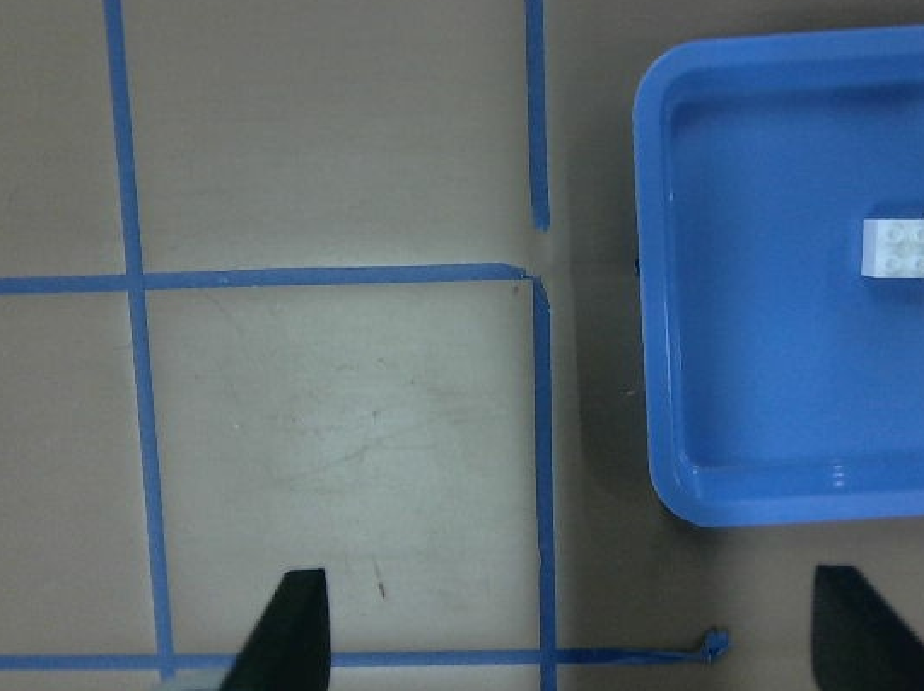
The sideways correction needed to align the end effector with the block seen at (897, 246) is 19.8 cm right.
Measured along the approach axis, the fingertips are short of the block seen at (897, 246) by 28.8 cm.
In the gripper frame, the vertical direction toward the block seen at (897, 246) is up.
